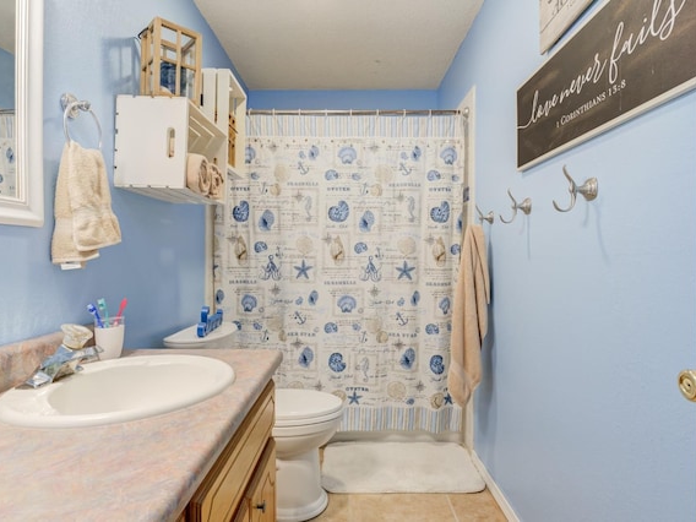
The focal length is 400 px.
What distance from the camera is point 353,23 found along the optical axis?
7.22 feet

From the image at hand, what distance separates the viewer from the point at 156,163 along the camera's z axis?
1.31 meters

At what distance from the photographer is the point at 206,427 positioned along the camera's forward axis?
26.3 inches

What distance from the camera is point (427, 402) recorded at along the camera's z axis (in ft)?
7.49

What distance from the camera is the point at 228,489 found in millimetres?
766

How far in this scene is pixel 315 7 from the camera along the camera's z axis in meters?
2.06

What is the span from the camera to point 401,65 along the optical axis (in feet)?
8.78

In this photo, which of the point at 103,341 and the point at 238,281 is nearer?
the point at 103,341

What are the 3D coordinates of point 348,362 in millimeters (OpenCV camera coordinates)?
(3, 582, 2289)

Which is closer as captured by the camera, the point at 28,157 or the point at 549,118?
the point at 28,157

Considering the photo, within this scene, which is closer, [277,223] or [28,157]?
[28,157]

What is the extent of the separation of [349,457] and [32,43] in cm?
214

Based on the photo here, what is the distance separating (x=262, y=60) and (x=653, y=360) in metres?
2.64

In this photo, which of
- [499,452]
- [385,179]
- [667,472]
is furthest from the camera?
[385,179]

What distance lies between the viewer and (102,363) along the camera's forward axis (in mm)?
1008

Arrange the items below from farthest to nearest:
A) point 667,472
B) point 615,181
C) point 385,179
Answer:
point 385,179 → point 615,181 → point 667,472

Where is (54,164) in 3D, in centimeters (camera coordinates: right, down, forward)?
(-78, -26, 105)

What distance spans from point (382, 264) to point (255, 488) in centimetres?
145

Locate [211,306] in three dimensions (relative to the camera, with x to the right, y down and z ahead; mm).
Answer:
(-781, 263, 2269)

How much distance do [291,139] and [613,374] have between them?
6.10 feet

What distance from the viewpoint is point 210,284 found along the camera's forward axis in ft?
7.37

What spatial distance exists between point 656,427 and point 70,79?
172 centimetres

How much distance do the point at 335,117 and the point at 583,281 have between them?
62.6 inches
